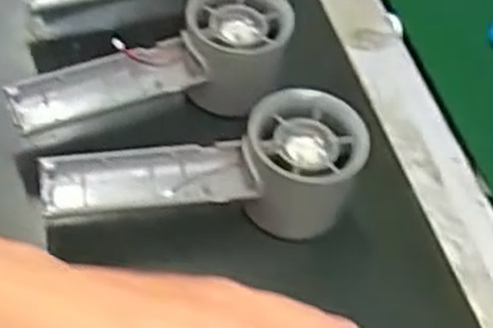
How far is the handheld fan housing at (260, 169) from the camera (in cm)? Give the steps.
Endpoints: (38, 163), (366, 163)
Physical size: about 16.6 cm
Size in the image = 366 - 38 = 328 px
Focal length: about 830 px
Distance = focal length * physical size / size in the image = 830 * 16.6 / 328 = 42.0 cm
